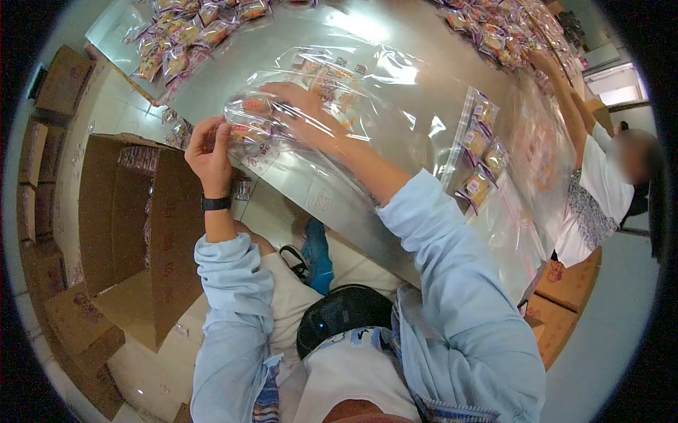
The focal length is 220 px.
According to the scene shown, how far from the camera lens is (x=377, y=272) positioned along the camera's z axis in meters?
0.44

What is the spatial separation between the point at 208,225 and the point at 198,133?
0.15m

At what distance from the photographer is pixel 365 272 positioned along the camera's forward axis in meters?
0.44

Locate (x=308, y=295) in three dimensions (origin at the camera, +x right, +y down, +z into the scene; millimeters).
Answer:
(-58, 192, 458)

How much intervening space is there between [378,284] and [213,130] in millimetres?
425

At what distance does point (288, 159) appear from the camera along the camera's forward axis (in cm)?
35.7

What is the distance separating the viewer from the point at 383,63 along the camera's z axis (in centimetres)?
36.2

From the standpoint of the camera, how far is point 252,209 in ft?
3.15

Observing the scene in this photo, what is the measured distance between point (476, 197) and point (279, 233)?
83.9 cm

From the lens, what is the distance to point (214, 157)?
0.28 metres

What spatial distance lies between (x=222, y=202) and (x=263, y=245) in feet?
0.55

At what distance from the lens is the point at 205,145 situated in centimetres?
27.0

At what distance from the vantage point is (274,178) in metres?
0.36

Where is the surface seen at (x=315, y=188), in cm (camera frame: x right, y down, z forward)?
(-3.3, -3.6, 37.1)

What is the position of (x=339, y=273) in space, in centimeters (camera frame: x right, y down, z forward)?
(1.0, 14.3, 46.9)

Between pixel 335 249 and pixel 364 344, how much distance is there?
22.6 cm

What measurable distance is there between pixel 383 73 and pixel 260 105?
0.820 feet

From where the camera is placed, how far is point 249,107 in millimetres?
285
